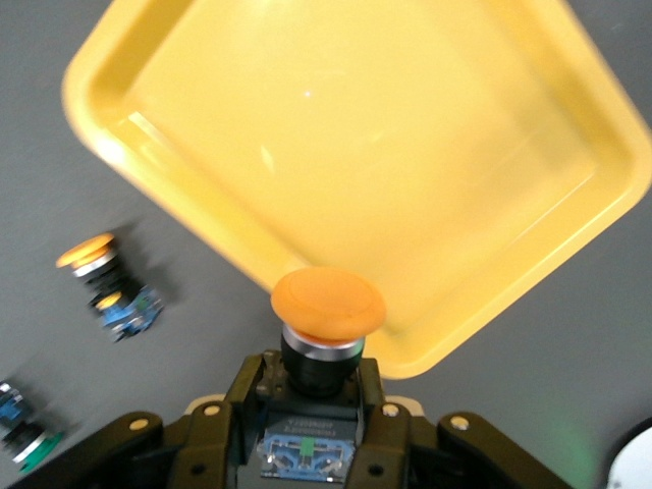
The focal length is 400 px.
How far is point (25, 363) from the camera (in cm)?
35.4
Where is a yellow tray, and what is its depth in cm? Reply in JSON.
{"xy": [431, 148], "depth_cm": 29.0}
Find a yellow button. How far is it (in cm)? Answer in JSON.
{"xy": [329, 305], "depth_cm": 12.9}
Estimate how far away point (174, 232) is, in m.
0.31
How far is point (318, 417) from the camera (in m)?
0.14
